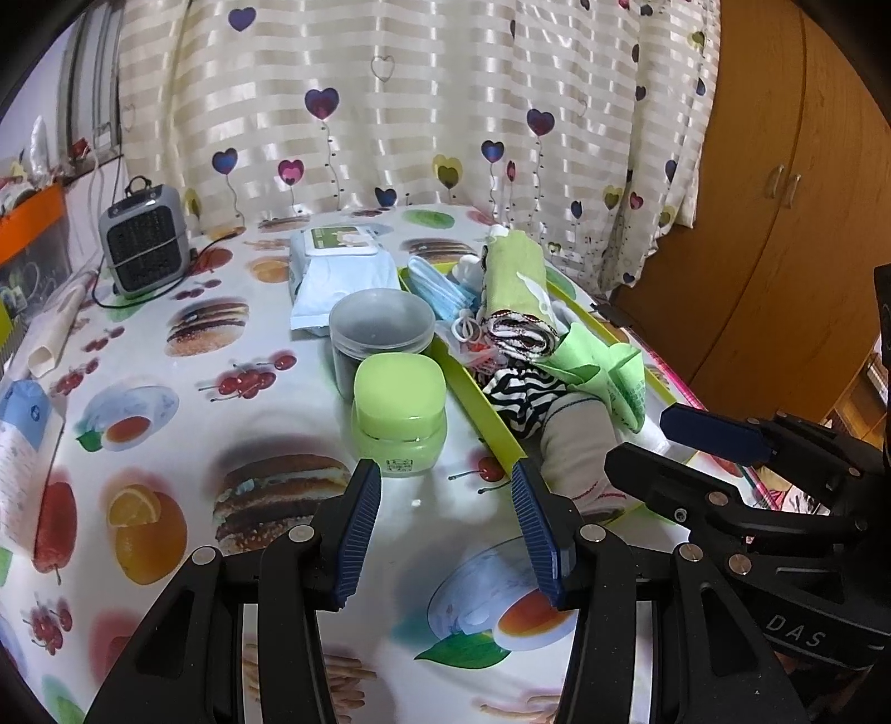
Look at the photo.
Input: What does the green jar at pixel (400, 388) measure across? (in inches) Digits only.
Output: 2
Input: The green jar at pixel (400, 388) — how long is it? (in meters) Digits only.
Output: 0.07
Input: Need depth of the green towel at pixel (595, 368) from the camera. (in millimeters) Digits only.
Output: 187
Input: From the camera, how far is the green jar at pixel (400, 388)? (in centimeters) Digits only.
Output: 17
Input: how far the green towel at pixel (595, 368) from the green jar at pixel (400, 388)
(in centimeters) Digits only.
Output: 11
